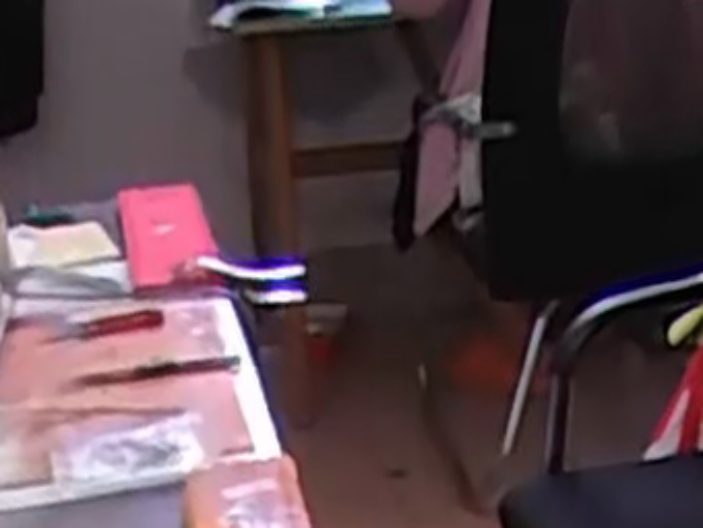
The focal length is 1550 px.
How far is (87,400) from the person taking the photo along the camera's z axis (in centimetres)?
106.3

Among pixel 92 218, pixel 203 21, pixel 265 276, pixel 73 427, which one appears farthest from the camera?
pixel 203 21

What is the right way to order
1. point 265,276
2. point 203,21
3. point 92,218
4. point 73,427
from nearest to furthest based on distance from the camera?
point 73,427 < point 265,276 < point 92,218 < point 203,21

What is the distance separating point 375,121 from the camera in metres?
2.461

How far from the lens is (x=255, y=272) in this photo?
1.302 m

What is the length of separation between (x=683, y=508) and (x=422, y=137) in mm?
802

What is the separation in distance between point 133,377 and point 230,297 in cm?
17.8

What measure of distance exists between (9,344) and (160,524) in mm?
304

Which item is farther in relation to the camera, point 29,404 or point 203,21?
point 203,21

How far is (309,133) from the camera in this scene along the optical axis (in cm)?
245.4

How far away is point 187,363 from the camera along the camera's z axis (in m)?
1.135

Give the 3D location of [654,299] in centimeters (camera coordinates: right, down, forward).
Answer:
(29.4, 3.4, 149.7)

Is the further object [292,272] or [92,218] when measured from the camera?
[92,218]

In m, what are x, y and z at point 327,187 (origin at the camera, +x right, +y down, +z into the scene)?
(-0.037, -0.119, 2.406)

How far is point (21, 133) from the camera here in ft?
7.417

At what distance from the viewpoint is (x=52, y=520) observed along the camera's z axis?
932 millimetres

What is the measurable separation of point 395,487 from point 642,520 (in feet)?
3.461

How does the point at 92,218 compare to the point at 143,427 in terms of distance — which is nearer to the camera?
the point at 143,427

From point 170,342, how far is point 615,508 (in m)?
0.443

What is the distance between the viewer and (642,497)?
1.384 meters

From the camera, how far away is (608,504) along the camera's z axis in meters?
1.375

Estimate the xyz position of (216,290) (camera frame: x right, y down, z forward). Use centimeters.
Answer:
(-11.1, 2.2, 127.5)

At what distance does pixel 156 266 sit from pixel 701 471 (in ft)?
1.804
